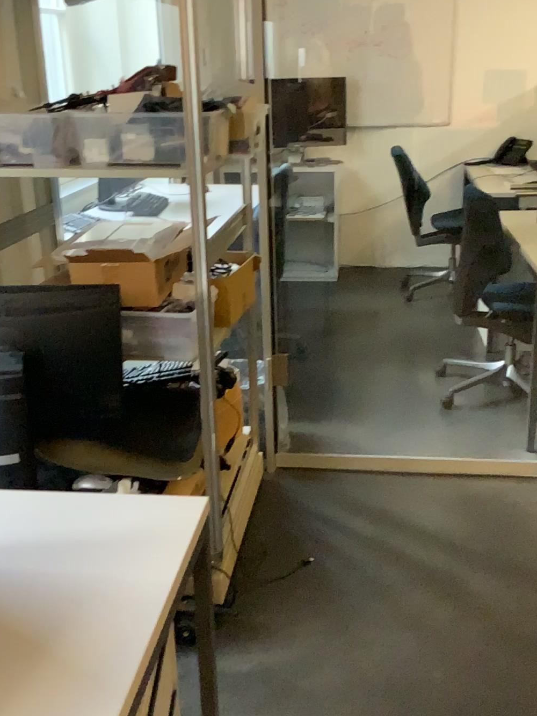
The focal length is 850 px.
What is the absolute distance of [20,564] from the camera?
4.45 ft

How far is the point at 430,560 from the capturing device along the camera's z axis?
2.64 metres

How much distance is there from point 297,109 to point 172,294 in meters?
0.85

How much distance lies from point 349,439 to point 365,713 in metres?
1.44

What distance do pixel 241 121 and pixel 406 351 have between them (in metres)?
2.15

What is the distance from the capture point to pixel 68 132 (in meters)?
2.27

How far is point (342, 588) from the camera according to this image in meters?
2.52

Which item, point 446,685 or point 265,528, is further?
point 265,528

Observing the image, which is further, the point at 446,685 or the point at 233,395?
the point at 233,395

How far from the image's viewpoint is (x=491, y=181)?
3.30 meters

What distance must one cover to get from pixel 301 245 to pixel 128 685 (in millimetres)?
2063

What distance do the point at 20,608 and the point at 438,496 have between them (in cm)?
202

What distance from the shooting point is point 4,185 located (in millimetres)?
2664

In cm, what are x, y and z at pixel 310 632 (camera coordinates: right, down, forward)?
(11, 74, 233)

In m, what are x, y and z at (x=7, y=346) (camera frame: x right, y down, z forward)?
(-0.62, -0.03, 2.06)

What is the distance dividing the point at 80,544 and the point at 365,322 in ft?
12.0

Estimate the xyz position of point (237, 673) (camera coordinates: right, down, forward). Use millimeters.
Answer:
(-78, 795, 2184)

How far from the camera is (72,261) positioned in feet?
7.56

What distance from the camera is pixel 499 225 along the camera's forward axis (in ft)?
10.8

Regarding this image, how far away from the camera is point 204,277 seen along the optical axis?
246cm
